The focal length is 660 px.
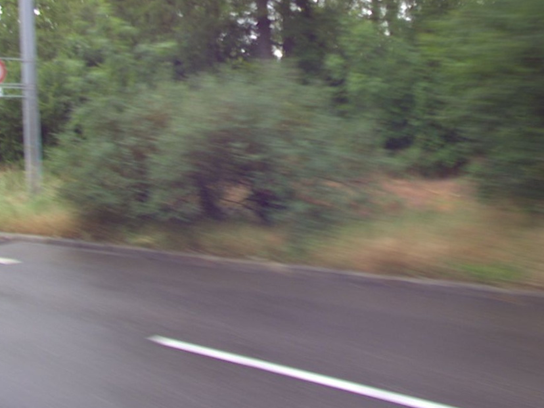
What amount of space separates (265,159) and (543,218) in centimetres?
344

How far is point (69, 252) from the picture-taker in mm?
10545

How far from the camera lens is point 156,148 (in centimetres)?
1081

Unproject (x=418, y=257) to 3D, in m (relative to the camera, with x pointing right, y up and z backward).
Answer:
(1.63, -0.58, -7.59)

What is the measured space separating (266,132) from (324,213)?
158 cm

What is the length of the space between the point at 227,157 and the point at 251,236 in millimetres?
1445

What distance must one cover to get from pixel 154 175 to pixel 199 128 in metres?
2.49

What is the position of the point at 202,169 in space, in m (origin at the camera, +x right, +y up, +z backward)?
(-1.04, 0.49, -9.74)

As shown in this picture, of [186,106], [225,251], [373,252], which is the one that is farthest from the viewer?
[186,106]

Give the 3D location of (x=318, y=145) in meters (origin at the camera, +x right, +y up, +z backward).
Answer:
(0.67, 0.84, -9.73)

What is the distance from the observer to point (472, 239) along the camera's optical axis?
7559 mm

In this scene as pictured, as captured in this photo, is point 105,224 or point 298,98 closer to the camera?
point 298,98

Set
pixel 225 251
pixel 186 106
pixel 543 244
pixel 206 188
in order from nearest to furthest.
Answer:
pixel 543 244
pixel 225 251
pixel 206 188
pixel 186 106

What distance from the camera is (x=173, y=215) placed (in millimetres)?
9401

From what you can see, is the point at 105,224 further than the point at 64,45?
No

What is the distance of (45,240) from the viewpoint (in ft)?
37.3

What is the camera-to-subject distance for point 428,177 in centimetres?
1520

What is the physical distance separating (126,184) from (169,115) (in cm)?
130

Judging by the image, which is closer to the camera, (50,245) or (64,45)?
(50,245)

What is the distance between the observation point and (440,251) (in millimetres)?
7486

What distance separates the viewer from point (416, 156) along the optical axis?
48.0 feet

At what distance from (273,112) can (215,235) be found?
1955 millimetres

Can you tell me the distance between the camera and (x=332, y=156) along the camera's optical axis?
912cm
